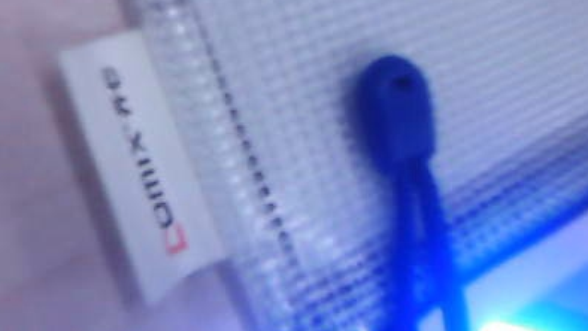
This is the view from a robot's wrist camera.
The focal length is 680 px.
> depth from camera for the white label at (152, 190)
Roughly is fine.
4 inches or so.
